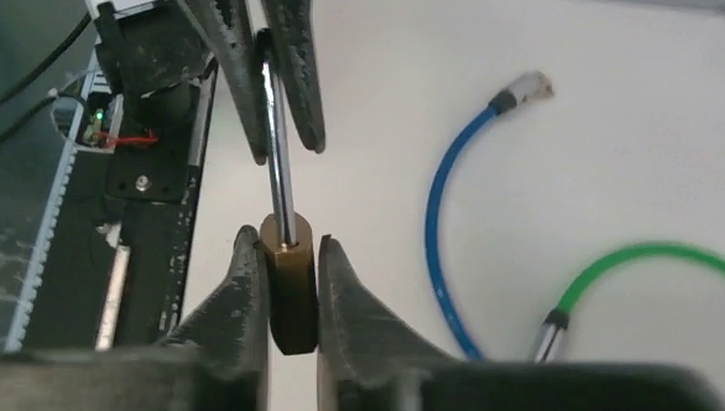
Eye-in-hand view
Question: So how far away from us is pixel (x=31, y=279) in this picture? In mm, please.
Answer: 421

Question: So how far away from us is pixel (x=549, y=376) in this picture? In mm, please.
Answer: 36

Question: So how far away from us is pixel (x=707, y=228) in this picture? In mm, please.
Answer: 588

Question: So how far away from us is pixel (x=695, y=329) in this picture? In mm, please.
Answer: 532

Question: So how far away from us is pixel (x=676, y=362) in this picture? In mm, please.
Answer: 513

